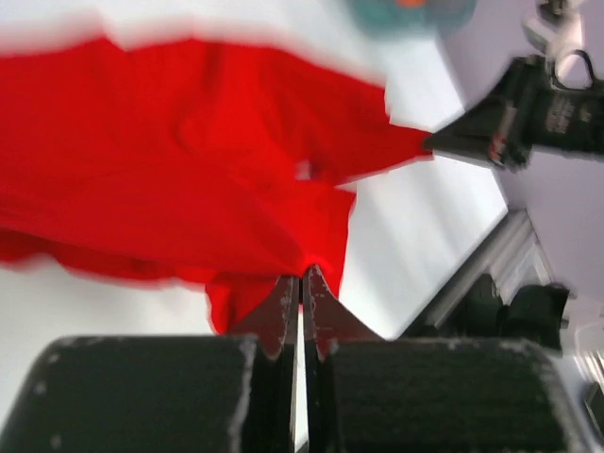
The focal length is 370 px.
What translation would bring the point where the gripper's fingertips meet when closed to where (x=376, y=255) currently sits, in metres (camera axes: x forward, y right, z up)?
(0.354, 0.099, -0.017)

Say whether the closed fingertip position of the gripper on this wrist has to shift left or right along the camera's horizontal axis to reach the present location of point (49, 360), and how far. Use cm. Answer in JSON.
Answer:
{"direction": "left", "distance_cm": 2.2}

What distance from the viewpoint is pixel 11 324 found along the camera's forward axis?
27.7 centimetres

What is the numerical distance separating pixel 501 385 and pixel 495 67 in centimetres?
76.2

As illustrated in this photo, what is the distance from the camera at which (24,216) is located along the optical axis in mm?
259

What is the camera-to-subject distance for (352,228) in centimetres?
48.6

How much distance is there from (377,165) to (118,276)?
0.296 metres

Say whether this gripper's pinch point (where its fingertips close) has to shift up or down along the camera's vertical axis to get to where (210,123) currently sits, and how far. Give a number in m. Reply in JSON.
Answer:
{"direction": "up", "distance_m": 0.126}

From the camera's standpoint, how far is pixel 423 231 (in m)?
0.567

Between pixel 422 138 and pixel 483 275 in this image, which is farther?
pixel 483 275

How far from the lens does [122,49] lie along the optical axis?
0.347 metres

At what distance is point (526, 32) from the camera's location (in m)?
0.357

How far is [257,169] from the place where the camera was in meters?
0.386

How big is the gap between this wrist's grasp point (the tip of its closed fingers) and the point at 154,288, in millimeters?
237

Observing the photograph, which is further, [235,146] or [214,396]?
[235,146]

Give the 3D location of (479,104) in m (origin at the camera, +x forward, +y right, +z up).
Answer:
(0.362, 0.173, 0.124)

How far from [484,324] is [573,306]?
0.374 feet

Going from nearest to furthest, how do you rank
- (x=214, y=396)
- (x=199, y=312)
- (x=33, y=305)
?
(x=214, y=396) < (x=33, y=305) < (x=199, y=312)

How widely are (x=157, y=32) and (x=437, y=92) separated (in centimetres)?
46.9

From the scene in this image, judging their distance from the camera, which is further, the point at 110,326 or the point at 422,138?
the point at 422,138

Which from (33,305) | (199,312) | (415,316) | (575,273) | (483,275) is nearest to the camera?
(33,305)

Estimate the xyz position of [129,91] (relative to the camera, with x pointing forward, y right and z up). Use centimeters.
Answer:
(33.9, -16.3, 12.8)

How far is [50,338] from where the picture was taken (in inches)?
11.36

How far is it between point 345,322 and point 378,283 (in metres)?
0.424

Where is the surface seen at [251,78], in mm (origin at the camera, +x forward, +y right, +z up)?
(405, -59, 166)

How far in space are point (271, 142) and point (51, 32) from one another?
219mm

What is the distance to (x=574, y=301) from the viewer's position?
0.467 metres
